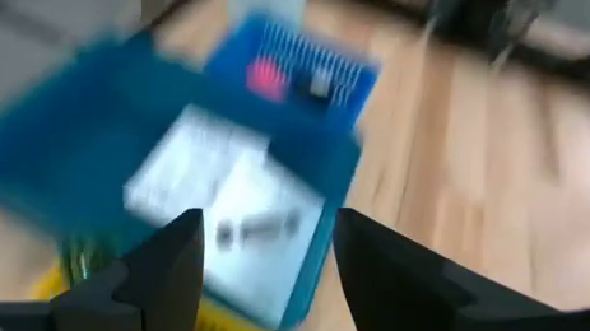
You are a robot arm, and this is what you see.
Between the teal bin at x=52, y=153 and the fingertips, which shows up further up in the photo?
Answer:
In the photo, the teal bin at x=52, y=153 appears further up.
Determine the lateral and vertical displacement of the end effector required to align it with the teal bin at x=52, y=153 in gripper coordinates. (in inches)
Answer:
Shift 6.6 inches left and 2.5 inches down.
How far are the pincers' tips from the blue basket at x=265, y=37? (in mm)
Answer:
About 391 millimeters.
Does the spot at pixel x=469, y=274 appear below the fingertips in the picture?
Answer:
Yes.
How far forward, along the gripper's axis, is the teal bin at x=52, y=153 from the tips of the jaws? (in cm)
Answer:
About 23.5 centimeters, forward only.
